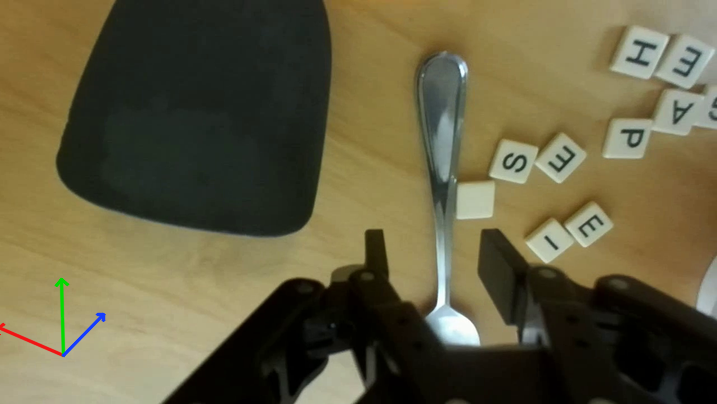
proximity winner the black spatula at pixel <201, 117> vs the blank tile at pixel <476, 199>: The black spatula.
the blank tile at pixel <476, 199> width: 1.8 cm.
